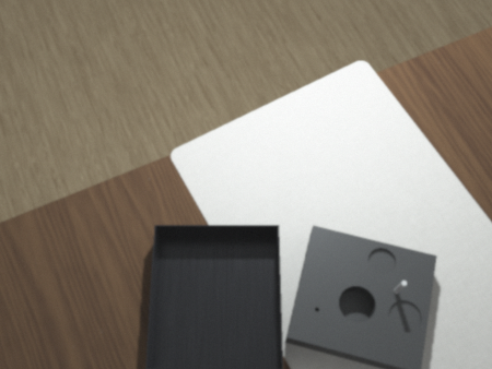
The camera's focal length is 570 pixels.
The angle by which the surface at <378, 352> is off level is 0°.
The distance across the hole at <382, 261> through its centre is 3.5 centimeters.
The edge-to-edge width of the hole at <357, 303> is 4.5 centimeters.
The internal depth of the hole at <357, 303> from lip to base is 2.7 centimeters.
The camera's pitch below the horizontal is 65°.
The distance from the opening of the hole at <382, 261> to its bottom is 0.5 centimeters.
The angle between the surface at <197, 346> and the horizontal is 0°.
